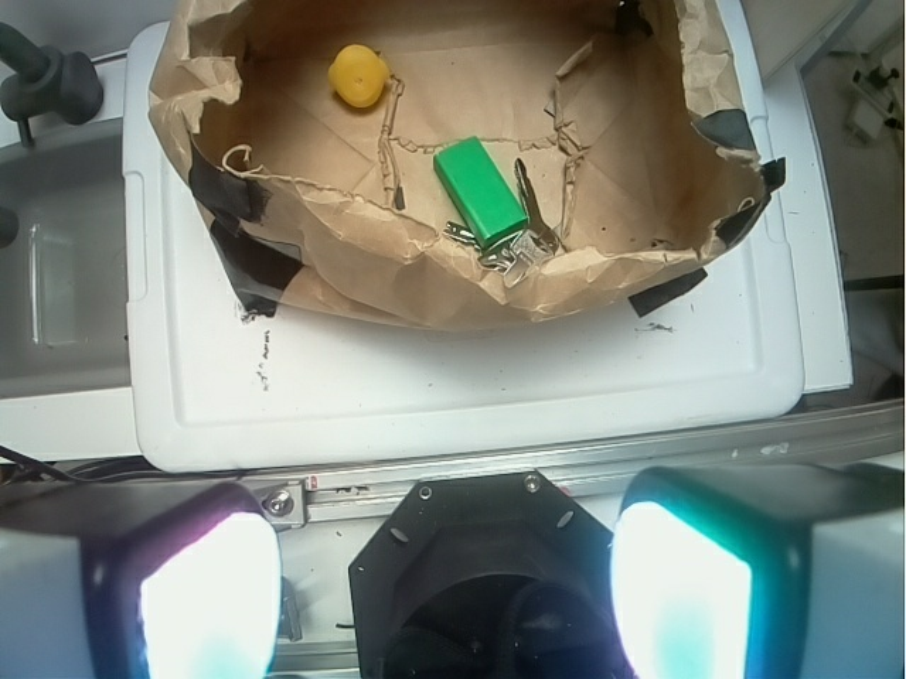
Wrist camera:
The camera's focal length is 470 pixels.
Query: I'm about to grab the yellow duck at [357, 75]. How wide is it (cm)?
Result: 3 centimetres
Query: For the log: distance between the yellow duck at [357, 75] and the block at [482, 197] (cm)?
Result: 10 centimetres
